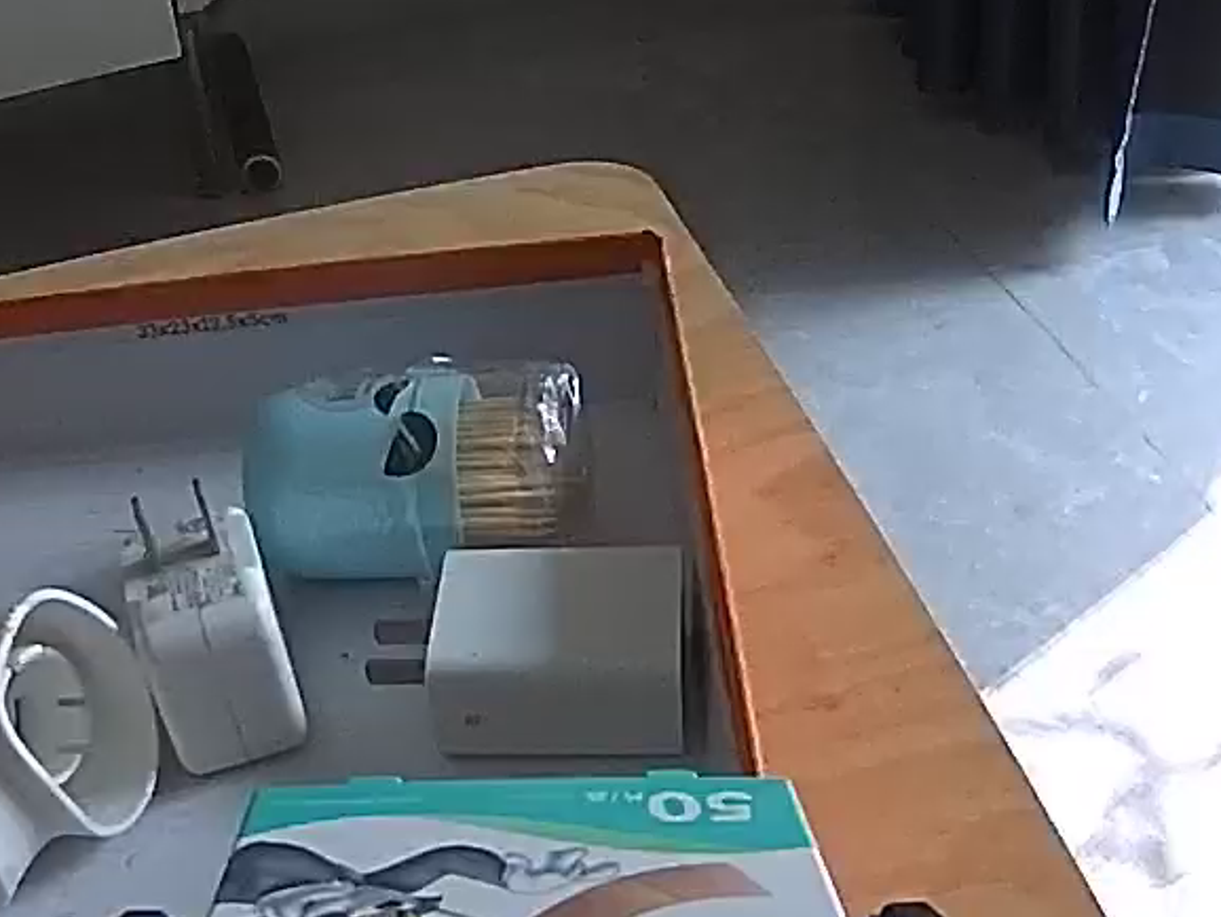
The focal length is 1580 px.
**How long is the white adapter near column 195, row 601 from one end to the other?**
4.7 cm

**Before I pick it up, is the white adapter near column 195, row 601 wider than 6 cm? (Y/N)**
N

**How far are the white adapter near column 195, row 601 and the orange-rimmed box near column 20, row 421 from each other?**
13.7 cm

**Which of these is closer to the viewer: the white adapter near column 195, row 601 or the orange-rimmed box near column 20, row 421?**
the white adapter

